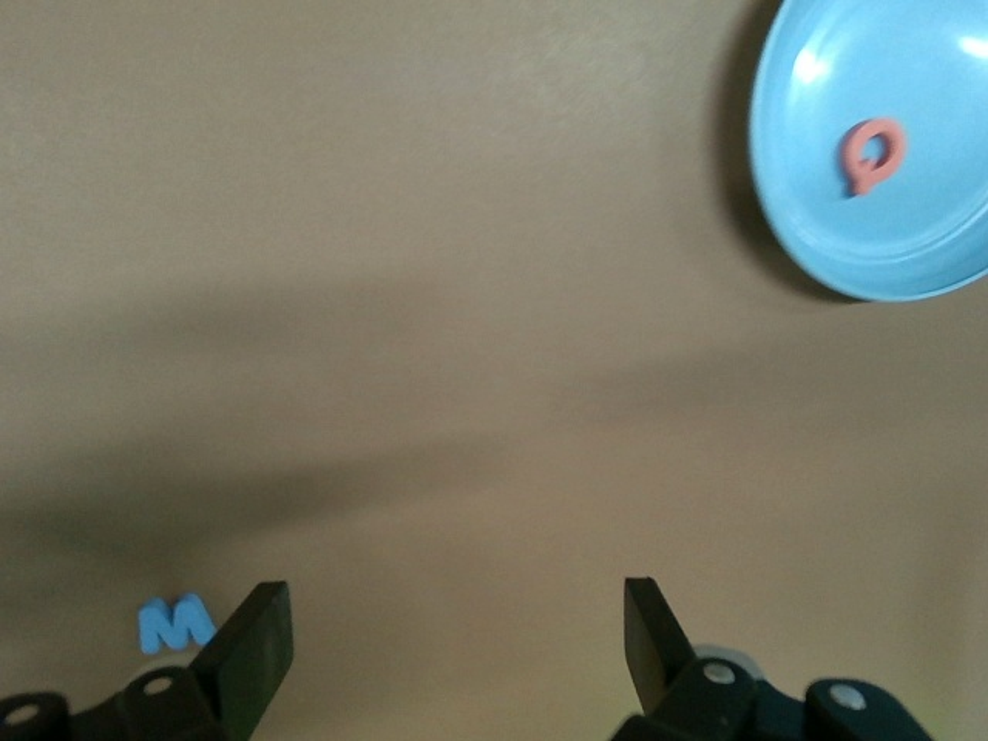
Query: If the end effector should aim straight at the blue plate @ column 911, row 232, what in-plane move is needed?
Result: right by 0.244 m; up by 0.118 m
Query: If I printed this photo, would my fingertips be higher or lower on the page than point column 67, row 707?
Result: higher
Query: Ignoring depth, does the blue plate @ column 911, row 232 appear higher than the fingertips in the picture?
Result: yes
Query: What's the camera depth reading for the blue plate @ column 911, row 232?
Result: roughly 0.331 m
